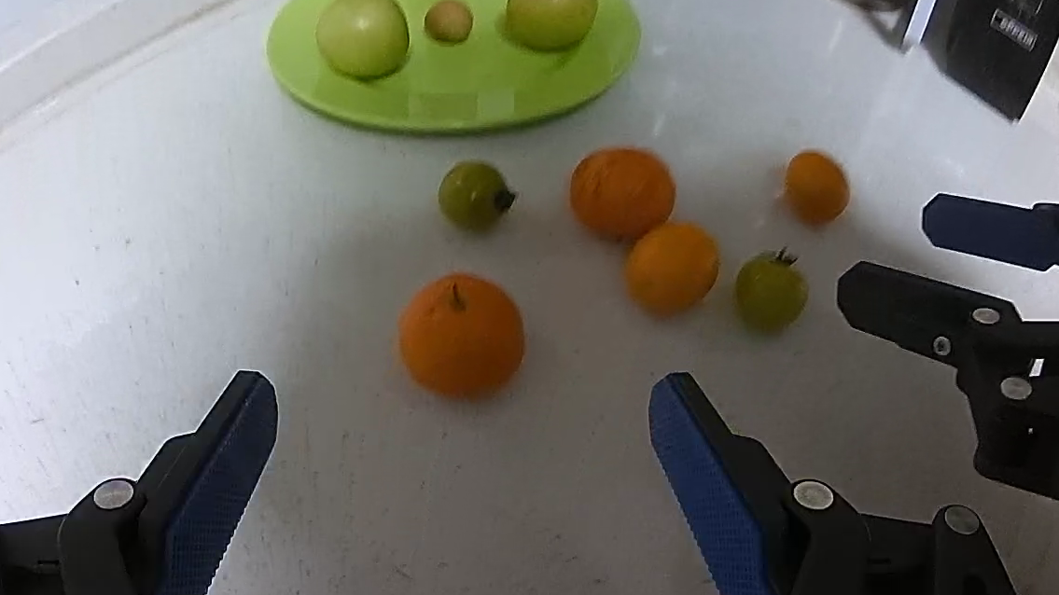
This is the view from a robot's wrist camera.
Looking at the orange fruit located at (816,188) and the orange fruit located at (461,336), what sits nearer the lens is the orange fruit located at (461,336).
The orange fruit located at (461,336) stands 3.6 cm high.
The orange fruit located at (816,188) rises 2.7 cm from the counter.
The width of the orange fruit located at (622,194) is 4.3 cm.
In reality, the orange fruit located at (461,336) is 4.0 cm wide.
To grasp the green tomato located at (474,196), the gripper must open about 2.9 cm.
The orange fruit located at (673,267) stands 2.8 cm high.
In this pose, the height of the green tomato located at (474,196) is 2.4 cm.
